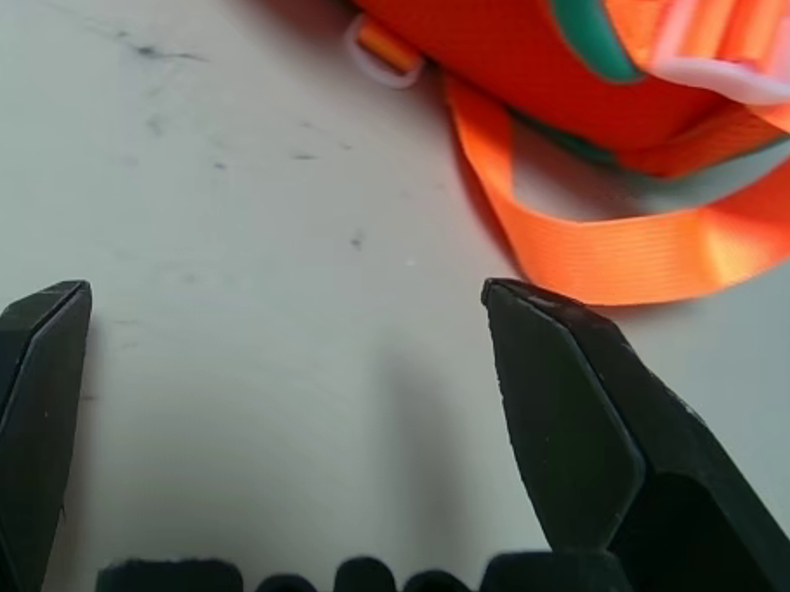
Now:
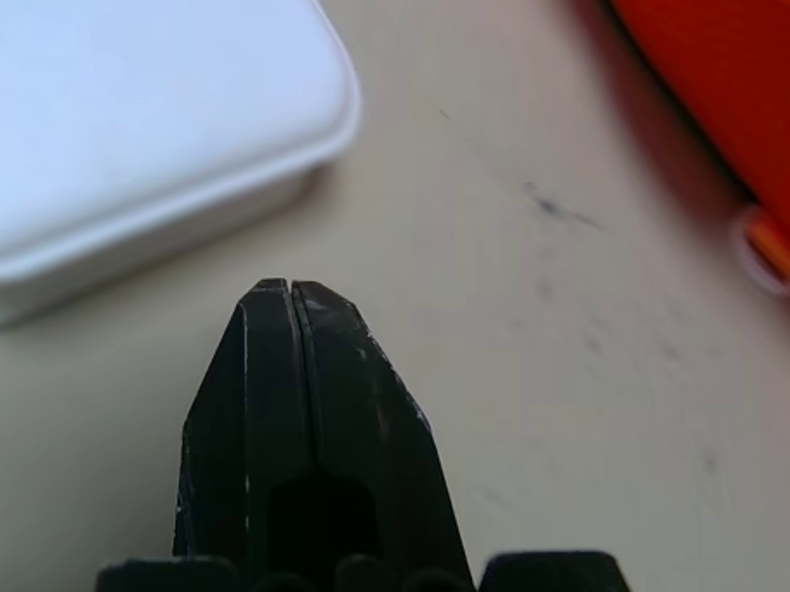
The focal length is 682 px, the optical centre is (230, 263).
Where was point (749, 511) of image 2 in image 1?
[404, 274]
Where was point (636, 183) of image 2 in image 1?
[241, 16]
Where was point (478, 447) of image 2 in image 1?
[104, 284]
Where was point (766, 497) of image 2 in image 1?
[419, 259]
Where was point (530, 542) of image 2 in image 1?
[181, 358]
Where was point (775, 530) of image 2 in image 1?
[431, 284]
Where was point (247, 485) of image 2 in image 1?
on the gripper
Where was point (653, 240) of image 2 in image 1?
[268, 62]
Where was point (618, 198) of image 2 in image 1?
[224, 32]
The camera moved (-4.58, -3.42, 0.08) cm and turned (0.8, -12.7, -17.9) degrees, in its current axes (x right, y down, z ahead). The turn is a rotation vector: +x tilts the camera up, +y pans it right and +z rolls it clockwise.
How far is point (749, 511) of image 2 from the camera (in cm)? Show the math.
Same point in image 1: (404, 274)
Lens distortion: too large to triangulate
Depth ≈ 15.8 cm
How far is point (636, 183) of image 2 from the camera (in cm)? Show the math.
Same point in image 1: (241, 16)
Lens distortion: small
Corrected for the turn = (241, 16) rotated by (-0.8, 12.7, 17.9) degrees = (470, 57)
Parallax in x = 470 - 636 = -166 px
Pixels from centre = 470 - 230 = 240 px
Depth = (focal length × move right - pixels from centre × move ahead) / parallax = (682 × (-4.58) - 240 × 0.08) / (-166) = (-3123.56 - 19.2) / (-166) = -3142.76 / (-166) = 18.9 cm
